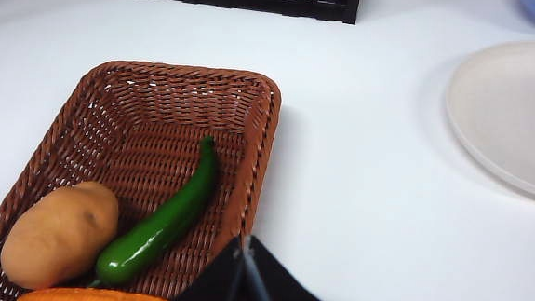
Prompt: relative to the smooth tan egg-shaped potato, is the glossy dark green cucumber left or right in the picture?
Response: right

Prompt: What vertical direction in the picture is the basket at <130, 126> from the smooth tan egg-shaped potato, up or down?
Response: up

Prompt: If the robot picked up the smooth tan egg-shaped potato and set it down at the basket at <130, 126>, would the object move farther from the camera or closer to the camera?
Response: farther

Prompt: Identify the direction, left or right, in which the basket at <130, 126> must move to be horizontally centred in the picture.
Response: right

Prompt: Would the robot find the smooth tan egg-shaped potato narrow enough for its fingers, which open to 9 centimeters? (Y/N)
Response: Y

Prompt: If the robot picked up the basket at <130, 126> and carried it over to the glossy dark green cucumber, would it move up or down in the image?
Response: down

